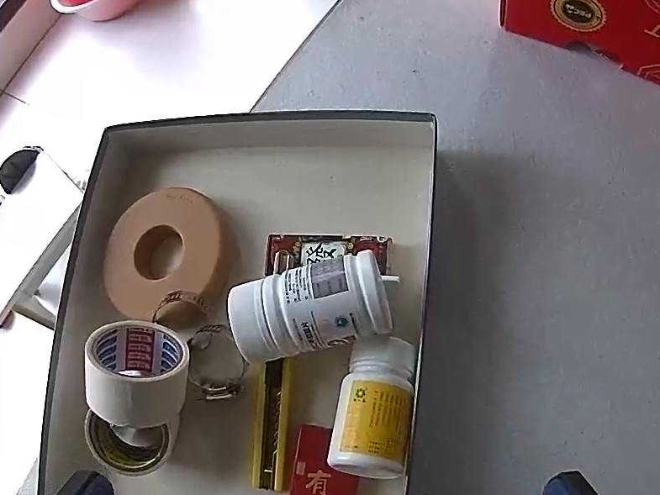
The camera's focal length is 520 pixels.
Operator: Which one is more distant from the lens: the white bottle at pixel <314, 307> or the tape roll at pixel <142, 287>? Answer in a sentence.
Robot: The tape roll is farther.
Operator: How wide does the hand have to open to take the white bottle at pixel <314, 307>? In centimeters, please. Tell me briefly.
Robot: Best guess: 3.8cm.
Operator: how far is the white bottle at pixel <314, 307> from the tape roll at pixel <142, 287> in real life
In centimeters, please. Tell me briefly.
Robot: About 11.8cm apart.
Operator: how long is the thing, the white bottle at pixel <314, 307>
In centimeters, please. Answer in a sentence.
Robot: I make the white bottle at pixel <314, 307> about 7.0cm.
